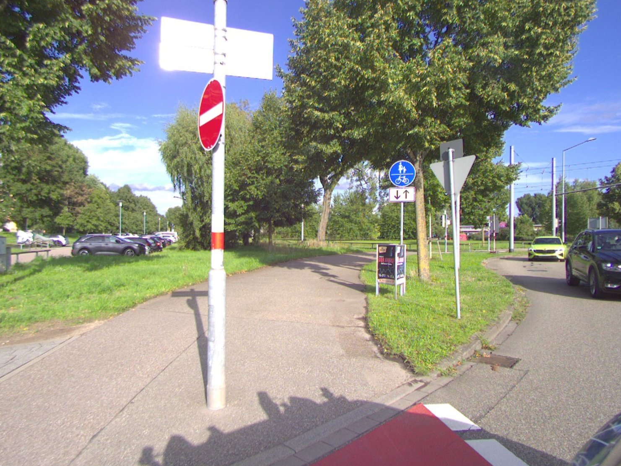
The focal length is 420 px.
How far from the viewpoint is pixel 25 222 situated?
64178mm

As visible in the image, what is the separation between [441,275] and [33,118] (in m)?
12.9

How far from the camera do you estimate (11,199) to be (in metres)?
61.8

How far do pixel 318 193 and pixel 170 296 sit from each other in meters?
16.2

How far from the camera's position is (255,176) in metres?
25.2

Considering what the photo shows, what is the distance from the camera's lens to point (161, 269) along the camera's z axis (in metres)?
13.3

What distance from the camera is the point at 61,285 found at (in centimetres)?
983

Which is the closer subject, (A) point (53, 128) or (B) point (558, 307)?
(A) point (53, 128)

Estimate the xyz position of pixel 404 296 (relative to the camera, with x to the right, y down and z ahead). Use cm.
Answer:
(207, 137, 961)

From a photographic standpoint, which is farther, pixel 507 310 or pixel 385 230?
pixel 385 230

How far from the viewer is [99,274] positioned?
11.6 meters

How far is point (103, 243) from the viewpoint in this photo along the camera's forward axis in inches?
996

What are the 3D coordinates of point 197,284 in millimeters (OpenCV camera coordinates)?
(-3043, 1336, 10953)

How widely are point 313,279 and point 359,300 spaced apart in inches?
150

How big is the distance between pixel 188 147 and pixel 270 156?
256 inches

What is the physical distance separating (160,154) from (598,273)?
24416mm

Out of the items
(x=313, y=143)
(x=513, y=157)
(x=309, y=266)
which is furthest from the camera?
(x=513, y=157)

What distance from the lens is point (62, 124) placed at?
8.32m

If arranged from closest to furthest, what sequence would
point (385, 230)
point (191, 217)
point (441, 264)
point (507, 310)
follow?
point (507, 310) < point (441, 264) < point (191, 217) < point (385, 230)

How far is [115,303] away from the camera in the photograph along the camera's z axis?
7486 mm

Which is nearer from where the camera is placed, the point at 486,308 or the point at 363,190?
the point at 486,308

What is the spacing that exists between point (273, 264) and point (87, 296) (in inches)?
398

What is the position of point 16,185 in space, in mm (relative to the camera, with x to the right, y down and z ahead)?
(-44194, -6894, 58505)
